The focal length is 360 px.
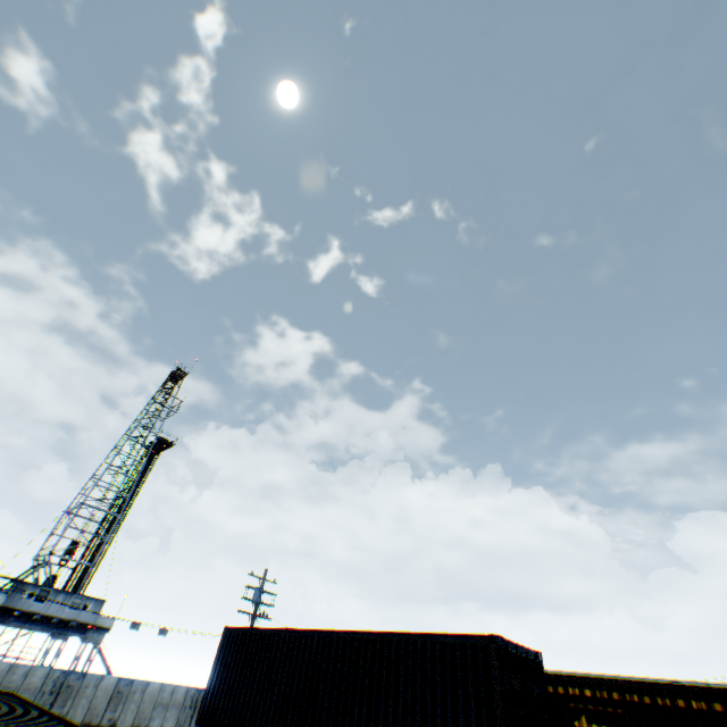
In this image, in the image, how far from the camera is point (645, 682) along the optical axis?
475 inches

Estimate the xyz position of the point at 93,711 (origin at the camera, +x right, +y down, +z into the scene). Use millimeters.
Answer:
(-19981, 25786, 26922)

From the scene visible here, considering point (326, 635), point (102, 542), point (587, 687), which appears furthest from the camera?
point (102, 542)

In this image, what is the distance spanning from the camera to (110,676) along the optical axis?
92.9 ft

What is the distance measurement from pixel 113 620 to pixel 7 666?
360 inches

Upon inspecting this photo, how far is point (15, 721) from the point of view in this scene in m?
9.83

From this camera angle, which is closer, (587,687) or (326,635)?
(326,635)

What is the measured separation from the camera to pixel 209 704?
44.6 feet

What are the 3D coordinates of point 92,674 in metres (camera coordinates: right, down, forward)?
(-20.58, 23.60, 27.61)

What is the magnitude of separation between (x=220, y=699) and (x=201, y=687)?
26.8 meters

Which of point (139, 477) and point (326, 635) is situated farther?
point (139, 477)

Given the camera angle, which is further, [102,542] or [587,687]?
[102,542]

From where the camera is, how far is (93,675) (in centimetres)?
2762

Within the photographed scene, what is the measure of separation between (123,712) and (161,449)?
2494 cm

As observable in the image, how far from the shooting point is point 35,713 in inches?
447

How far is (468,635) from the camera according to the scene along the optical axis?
9242 millimetres

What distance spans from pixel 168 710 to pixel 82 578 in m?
16.4

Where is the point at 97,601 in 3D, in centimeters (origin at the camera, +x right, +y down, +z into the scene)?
(-2345, 2095, 3200)

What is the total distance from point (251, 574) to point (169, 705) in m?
19.2

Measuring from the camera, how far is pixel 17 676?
24.9 metres

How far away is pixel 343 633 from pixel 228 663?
606cm

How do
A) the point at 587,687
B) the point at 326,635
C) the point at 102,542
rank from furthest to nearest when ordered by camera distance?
the point at 102,542 → the point at 587,687 → the point at 326,635

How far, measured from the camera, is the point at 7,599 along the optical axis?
28.2 metres
